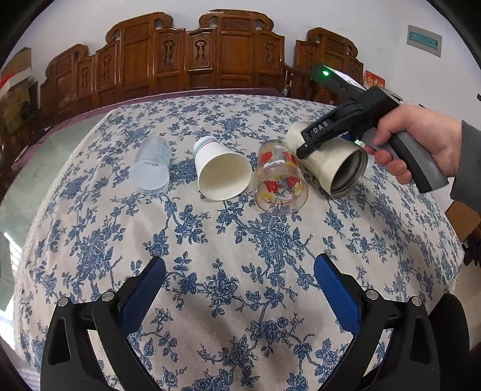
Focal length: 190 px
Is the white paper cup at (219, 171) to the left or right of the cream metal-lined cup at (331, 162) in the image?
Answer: left
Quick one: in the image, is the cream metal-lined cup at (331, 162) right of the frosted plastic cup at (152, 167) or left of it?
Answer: right
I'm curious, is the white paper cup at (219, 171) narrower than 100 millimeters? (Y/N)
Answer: Y
